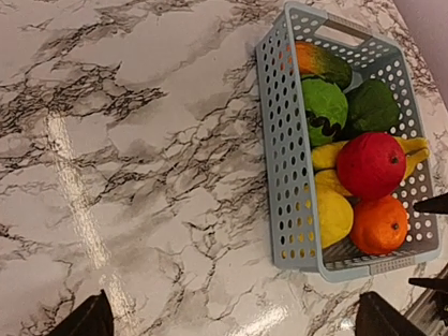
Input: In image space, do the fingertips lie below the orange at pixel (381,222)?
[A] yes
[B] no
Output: A
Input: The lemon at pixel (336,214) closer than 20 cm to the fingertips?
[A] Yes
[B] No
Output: B
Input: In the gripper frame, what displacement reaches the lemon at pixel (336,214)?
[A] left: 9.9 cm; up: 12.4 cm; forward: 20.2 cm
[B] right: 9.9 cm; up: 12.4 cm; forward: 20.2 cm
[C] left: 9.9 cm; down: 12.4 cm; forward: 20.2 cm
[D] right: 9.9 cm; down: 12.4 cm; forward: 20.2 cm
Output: D
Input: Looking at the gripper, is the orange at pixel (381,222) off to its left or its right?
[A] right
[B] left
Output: A
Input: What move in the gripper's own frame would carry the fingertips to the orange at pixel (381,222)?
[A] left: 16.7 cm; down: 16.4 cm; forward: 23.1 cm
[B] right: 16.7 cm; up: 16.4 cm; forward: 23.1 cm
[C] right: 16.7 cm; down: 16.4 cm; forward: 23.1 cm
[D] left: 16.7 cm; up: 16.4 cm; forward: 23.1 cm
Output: C
